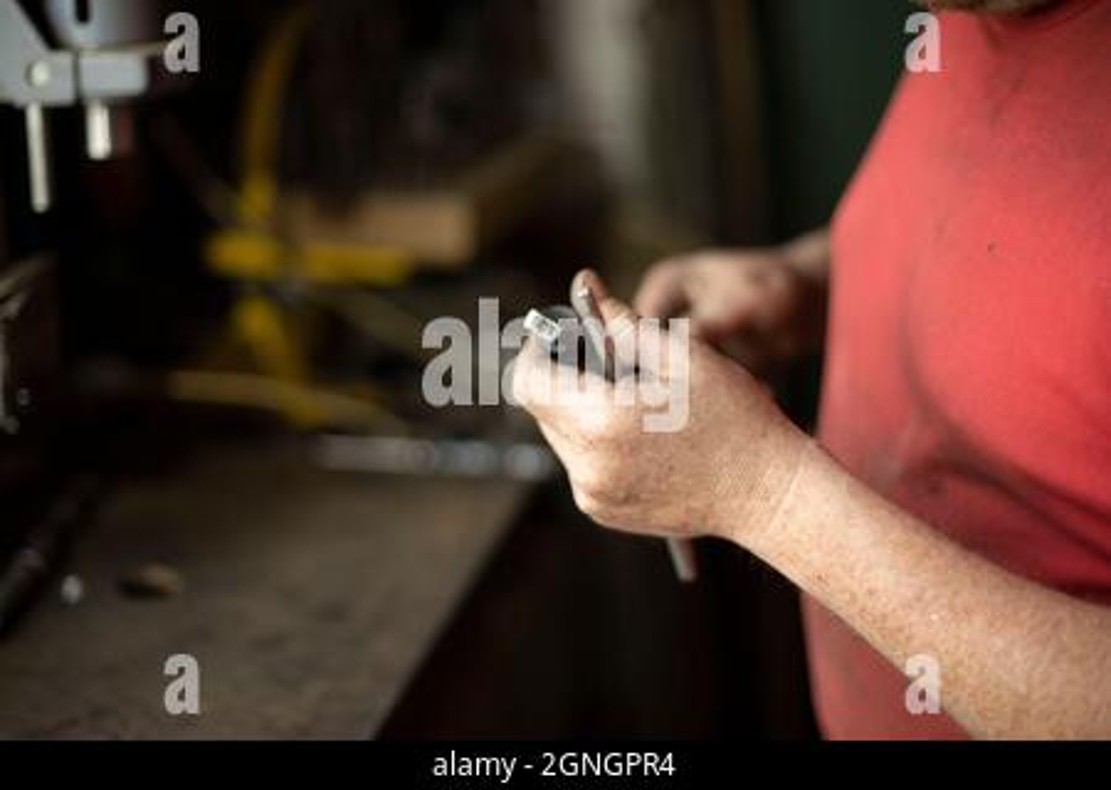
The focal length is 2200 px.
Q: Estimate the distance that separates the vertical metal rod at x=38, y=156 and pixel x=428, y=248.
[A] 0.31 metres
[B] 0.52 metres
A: B
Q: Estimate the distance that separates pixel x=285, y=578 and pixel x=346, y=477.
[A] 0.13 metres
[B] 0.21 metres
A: B
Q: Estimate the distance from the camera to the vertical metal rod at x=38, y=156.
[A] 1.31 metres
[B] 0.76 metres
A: A
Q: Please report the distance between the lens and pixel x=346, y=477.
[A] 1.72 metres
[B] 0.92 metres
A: A
